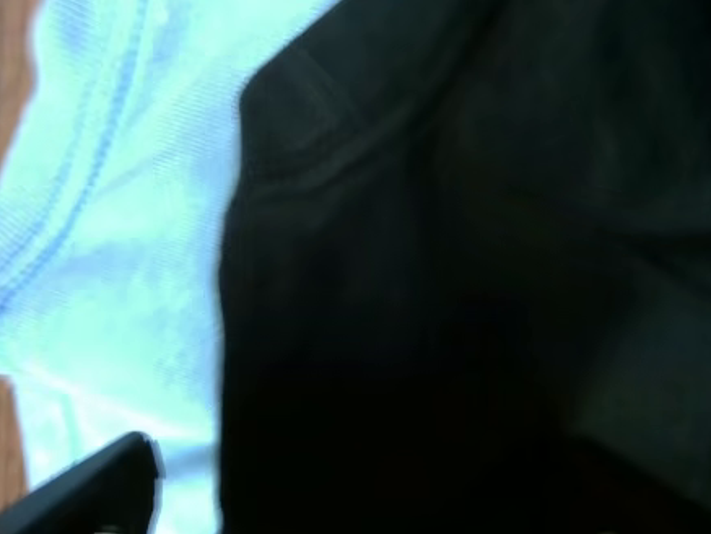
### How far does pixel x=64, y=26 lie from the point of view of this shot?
Somewhere near 11.4 cm.

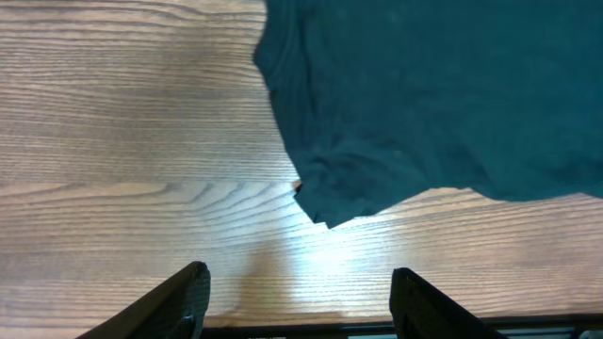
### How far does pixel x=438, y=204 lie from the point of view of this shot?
Somewhere near 32.8 cm.

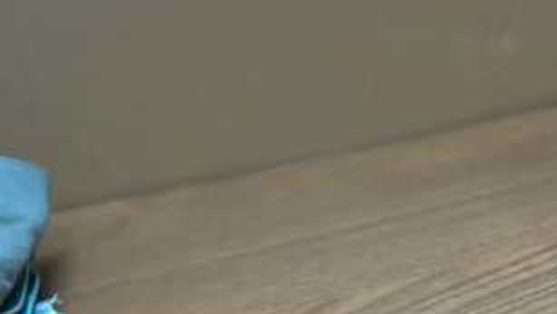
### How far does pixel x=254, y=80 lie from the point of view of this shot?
Somewhere near 59.1 cm.

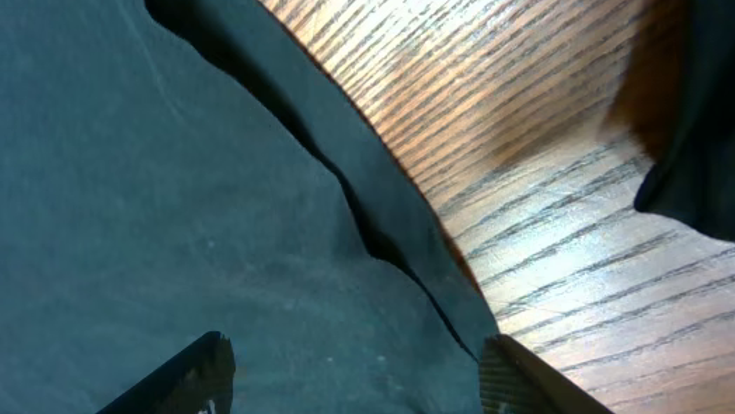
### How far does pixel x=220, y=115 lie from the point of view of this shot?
Somewhere near 13.6 cm.

